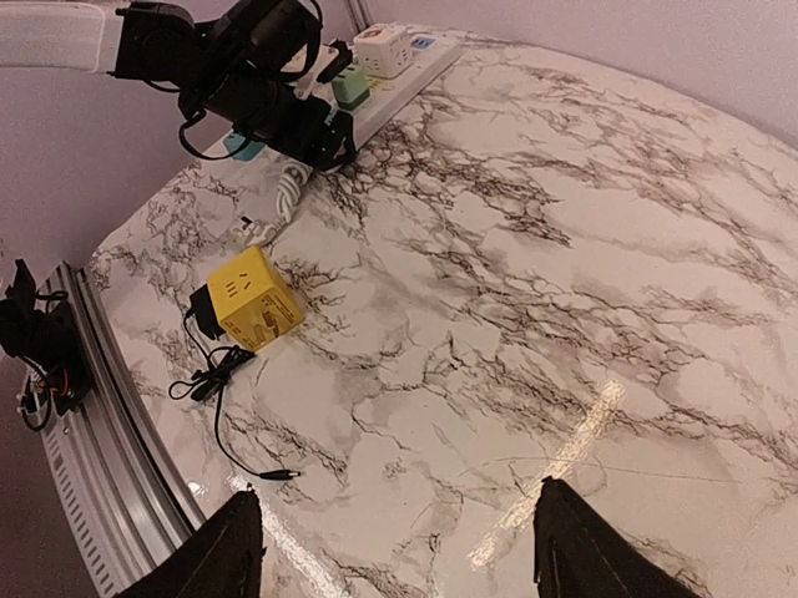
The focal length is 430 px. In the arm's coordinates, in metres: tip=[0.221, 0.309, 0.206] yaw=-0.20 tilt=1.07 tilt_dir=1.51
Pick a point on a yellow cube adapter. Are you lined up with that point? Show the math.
Yellow cube adapter: pixel (256, 308)
Spot straight below the gripper: (465, 538)
Gap right in the image ~ -0.152 m
Gap up in the image ~ 0.177 m
Image right, in the arm's axes = (cos(yaw), sin(yaw)) = (cos(-0.20), sin(-0.20)) = (0.980, -0.199)
Image up, in the arm's axes = (-sin(yaw), cos(yaw)) = (0.199, 0.980)
Move = gap right * image right + gap up * image up = -0.152 * (0.980, -0.199) + 0.177 * (0.199, 0.980) = (-0.114, 0.204) m
New position = tip + move = (0.221, 0.309) + (-0.114, 0.204) = (0.107, 0.513) m
Length of the move = sqrt((-0.114)**2 + 0.204**2) = 0.234 m
Lined up (within 0.02 m)? 0.234 >= 0.02, so no
